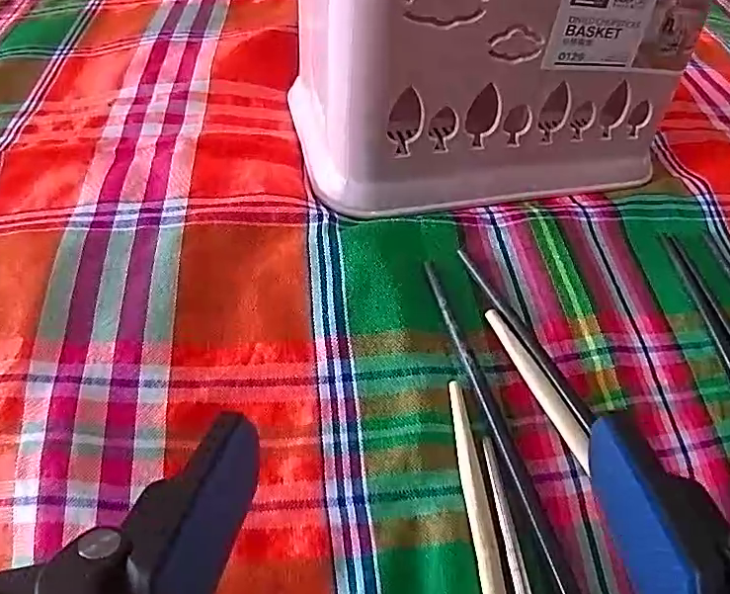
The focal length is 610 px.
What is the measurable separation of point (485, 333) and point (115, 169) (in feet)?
0.49

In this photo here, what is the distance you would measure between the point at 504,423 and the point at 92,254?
0.14m

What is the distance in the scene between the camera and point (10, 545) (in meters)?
0.13

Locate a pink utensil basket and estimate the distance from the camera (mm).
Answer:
[493,35], 172 mm

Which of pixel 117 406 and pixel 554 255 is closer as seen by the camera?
pixel 117 406

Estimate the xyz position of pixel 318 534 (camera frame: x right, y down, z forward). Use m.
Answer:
(-0.012, 0.058, 0.141)

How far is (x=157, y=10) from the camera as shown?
0.31m

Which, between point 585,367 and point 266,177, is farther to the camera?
point 266,177

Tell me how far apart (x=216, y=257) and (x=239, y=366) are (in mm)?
41

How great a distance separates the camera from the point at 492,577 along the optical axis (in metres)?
0.13

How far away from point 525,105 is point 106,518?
0.597ft

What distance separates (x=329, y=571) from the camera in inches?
5.32

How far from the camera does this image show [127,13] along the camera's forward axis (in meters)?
0.31

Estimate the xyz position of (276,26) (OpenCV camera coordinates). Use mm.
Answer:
(-50, -142, 298)

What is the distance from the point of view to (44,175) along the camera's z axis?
0.21 metres

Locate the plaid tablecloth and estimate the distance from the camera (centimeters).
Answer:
(39, 263), 18.4 centimeters

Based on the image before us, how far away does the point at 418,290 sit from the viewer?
0.19 metres

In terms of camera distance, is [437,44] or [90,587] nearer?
[90,587]

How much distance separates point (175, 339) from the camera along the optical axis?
173 mm
